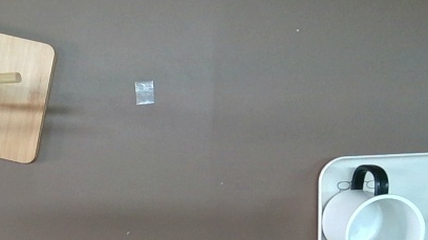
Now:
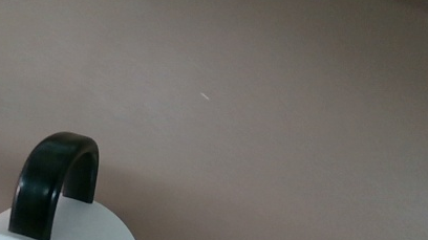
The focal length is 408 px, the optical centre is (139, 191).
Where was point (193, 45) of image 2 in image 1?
out of view
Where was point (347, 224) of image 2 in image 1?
[423, 87]
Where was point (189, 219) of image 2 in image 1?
[309, 116]
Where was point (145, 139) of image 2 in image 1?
[265, 72]
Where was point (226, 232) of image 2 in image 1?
[337, 118]
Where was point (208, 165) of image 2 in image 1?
[312, 75]
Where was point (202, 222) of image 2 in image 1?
[319, 116]
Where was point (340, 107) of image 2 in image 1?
[394, 7]
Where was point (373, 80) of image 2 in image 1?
out of view
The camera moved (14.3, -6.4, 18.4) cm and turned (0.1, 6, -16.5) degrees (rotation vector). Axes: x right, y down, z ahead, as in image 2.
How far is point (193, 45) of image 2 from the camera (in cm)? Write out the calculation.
Match in image 1: out of view, so can't triangulate
Estimated depth ≈ 36.0 cm
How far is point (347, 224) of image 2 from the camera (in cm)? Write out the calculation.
Match in image 1: (423, 87)
Lens distortion: small
Corrected for the turn = (423, 87) rotated by (-0.1, -6, 16.5) degrees = (380, 168)
Shift in y = 168 − 224 = -56 px
Pixels from centre = 168 − 191 = -23 px
Depth = (focal length × move down − pixels from centre × move ahead) ÷ shift = (408 × (-6.4) − (-23) × 18.4) ÷ (-56) = (-2611.2 − (-423.2)) ÷ (-56) = -2188 ÷ (-56) = 39.1 cm
